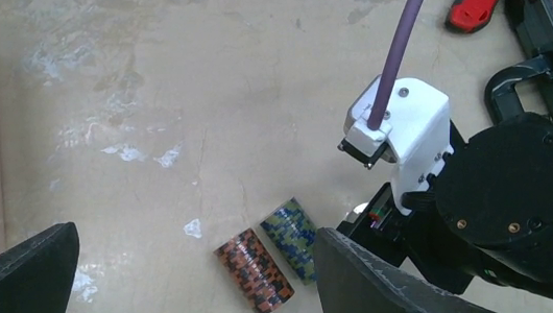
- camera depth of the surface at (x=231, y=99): 44.0 cm
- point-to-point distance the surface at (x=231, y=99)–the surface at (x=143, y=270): 18.1 cm
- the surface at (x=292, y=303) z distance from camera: 40.8 cm
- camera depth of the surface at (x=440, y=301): 8.9 cm
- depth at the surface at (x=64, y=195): 38.9 cm
